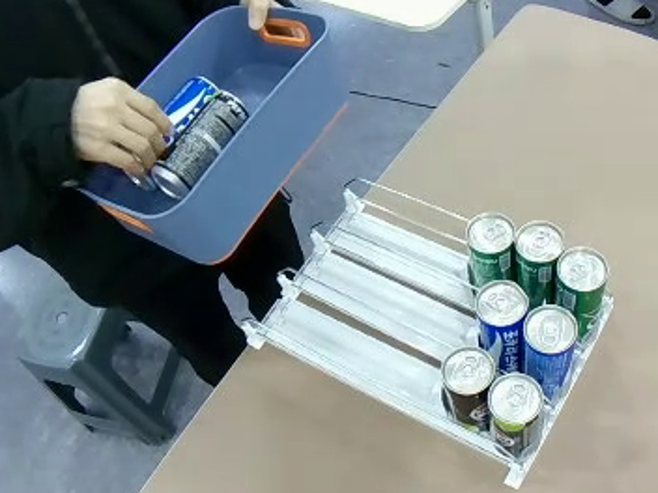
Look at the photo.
> What's the distance from my viewpoint to point (387, 66) (centimetres)? A rough figure will do. Write numbers in words.
two hundred forty-three centimetres
> Please report the distance between the lens and point (443, 187). (in centimetres) A rough figure will do. Write numbers in words.
ninety-one centimetres
> At what distance from the camera does point (47, 394) appear (centimetres)? A rough figure will do. Write numbers in words.
one hundred ninety-nine centimetres
> How far away does point (653, 480) sit from the point where this was shot (centimetres)? A rough figure will do. Write numbers in words.
sixty-two centimetres
